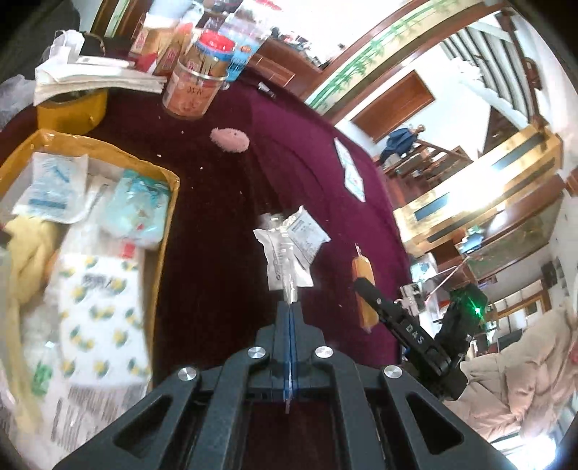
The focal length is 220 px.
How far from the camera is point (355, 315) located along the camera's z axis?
326 millimetres

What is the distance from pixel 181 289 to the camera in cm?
18.5

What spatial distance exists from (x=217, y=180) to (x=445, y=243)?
8.419 ft

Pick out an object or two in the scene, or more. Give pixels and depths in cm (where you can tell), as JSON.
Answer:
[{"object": "yellow cloth", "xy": [25, 260]}, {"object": "tissue pack", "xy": [98, 307]}, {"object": "clear crinkly plastic packet", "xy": [289, 250]}, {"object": "maroon tablecloth", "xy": [253, 152], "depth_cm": 33.8}, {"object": "yellow cardboard box", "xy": [163, 231], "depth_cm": 16.0}]

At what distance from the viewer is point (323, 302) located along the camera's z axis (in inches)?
11.52

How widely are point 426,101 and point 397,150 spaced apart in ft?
7.174

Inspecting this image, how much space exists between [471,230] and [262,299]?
8.230 ft

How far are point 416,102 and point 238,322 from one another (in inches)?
202.11

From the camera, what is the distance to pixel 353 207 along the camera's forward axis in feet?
1.571

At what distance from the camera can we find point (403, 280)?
49.6 cm

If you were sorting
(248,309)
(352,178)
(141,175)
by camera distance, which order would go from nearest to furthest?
(141,175) < (248,309) < (352,178)

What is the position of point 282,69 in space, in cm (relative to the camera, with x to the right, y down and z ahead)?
(-1.7, -92.2, 86.7)

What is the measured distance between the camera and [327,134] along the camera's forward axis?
0.605 metres

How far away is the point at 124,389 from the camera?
89 millimetres

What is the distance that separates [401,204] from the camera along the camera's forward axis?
98.73 inches

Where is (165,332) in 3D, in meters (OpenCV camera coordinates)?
(-0.102, 0.071, 0.159)

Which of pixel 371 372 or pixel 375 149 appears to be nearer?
pixel 371 372

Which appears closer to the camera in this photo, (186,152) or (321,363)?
(321,363)
